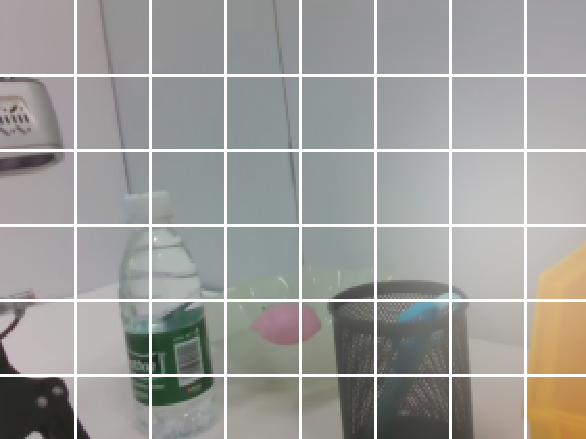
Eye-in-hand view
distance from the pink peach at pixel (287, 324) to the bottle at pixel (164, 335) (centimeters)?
Looks like 12.0 centimeters.
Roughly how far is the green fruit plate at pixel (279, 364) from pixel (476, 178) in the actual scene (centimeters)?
The distance is about 23.9 centimeters.
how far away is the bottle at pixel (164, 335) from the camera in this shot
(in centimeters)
Close to 39.3 centimeters.
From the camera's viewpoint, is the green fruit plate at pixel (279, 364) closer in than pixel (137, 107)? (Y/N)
Y
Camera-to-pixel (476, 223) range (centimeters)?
Maybe 50.8 centimeters.
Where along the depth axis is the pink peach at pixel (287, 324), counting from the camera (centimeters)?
Depth: 47.8 centimeters.
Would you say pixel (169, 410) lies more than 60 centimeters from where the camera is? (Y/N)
N
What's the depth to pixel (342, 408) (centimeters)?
33.9 centimeters or so.
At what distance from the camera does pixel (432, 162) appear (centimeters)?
Approximately 52.6 centimeters.
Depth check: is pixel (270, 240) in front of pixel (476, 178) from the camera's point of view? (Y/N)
N
